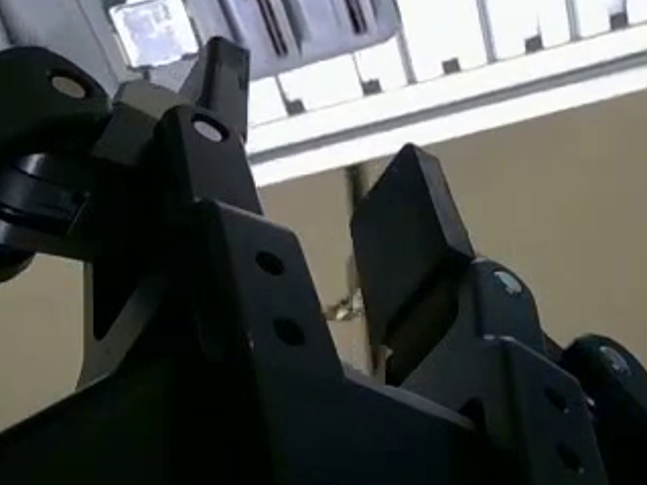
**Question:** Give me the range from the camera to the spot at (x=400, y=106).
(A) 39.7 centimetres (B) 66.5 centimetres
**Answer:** A

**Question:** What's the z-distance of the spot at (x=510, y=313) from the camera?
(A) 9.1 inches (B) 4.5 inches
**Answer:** B

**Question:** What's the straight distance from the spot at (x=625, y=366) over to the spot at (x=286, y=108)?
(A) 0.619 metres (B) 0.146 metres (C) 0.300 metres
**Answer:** C

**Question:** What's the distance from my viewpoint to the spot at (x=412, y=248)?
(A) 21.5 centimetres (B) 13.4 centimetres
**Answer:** B

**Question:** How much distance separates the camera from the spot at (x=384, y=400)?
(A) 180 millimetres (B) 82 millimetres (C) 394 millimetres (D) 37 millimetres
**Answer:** B

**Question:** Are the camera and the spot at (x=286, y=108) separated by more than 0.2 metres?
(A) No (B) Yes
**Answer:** B

